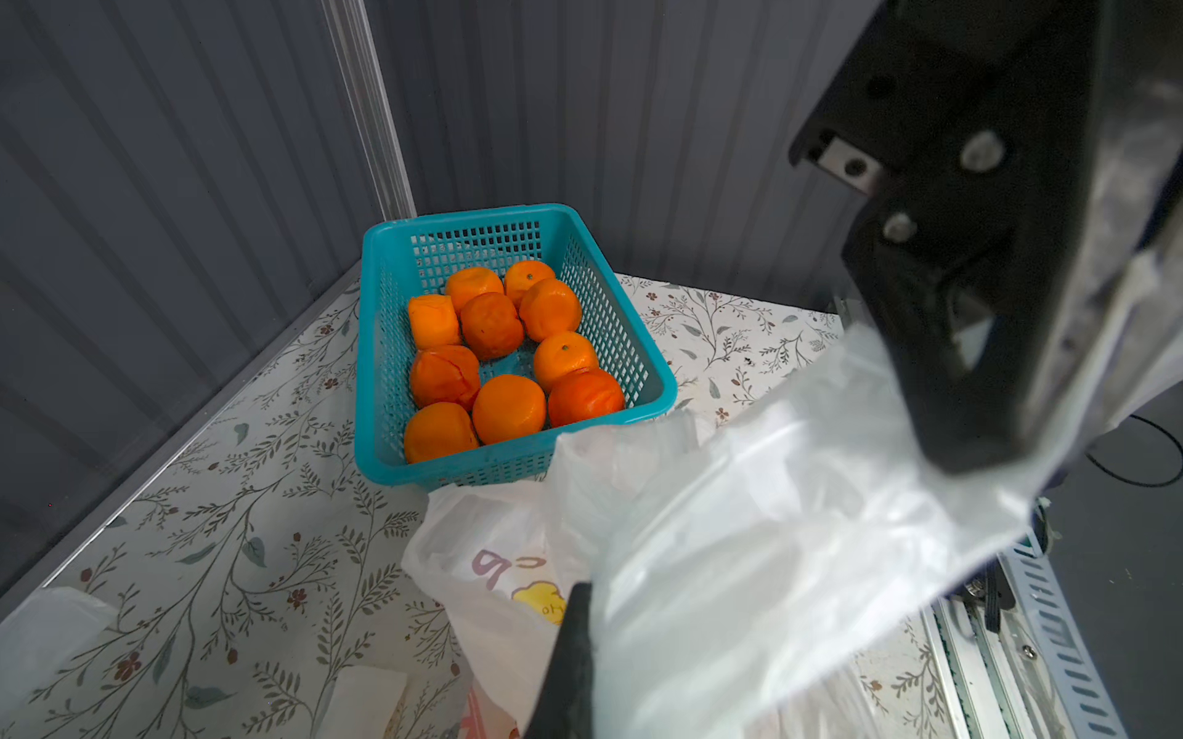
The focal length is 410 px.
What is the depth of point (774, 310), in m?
0.611
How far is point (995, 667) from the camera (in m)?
0.334
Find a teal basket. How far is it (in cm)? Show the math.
Position in the image: (377, 359)
Opposite edges: (357, 359), (647, 329)
Span in the image = √((647 − 357)² + (359 − 329)²) = 292 px
Physical span ≈ 26.5 cm
Distance from the camera = focal length × physical span ÷ span in the image = 410 × 26.5 ÷ 292 = 37.2 cm
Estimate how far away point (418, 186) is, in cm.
67.7
